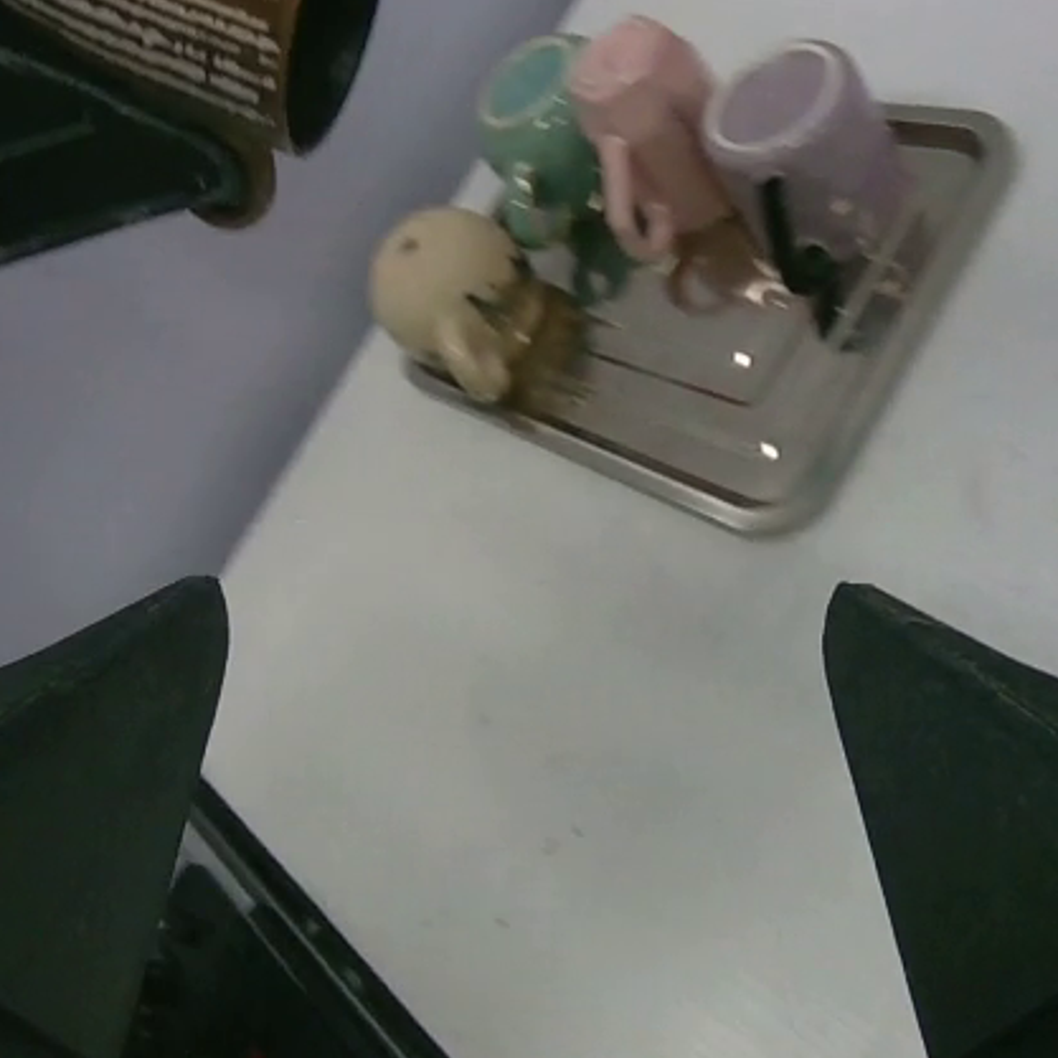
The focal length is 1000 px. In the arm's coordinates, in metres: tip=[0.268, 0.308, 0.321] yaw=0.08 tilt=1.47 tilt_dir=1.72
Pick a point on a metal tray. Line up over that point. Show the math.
Metal tray: at (716, 399)
Spot straight below the gripper: (1039, 924)
Gap right in the image: about -0.093 m
Gap up in the image: about 0.273 m
Image right, in the arm's axes = (cos(yaw), sin(yaw)) = (cos(0.08), sin(0.08)) = (0.997, 0.080)
Image up, in the arm's axes = (-sin(yaw), cos(yaw)) = (-0.080, 0.997)
Move = gap right * image right + gap up * image up = -0.093 * (0.997, 0.080) + 0.273 * (-0.080, 0.997) = (-0.115, 0.265) m
Target = tip + move = (0.268, 0.308) + (-0.115, 0.265) = (0.153, 0.573) m
Length of the move = sqrt((-0.115)^2 + 0.265^2) = 0.289 m
Lined up before moving (within 0.02 m)? 0.289 >= 0.02, so no
